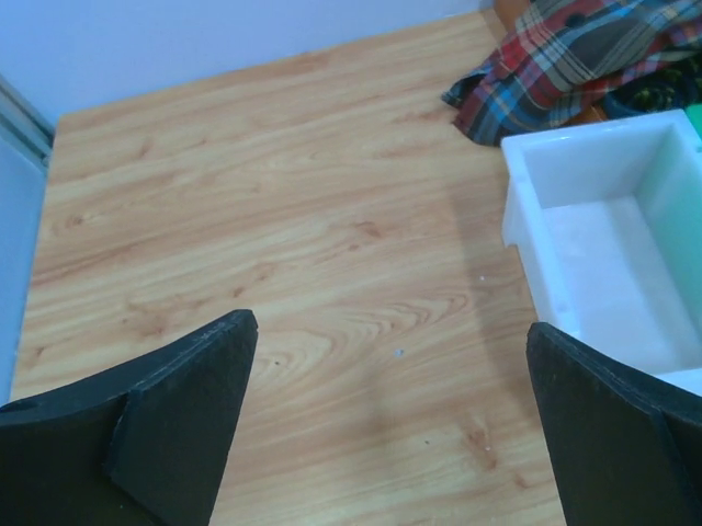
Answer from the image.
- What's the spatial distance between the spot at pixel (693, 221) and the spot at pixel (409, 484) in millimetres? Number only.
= 244
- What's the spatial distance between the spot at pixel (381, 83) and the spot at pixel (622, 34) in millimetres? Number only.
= 227
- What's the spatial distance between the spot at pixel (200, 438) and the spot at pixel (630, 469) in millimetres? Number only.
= 91
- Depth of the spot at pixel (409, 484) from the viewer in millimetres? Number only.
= 286
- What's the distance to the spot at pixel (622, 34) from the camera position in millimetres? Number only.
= 292
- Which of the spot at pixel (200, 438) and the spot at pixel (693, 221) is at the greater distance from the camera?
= spot at pixel (693, 221)
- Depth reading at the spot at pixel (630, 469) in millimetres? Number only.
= 79
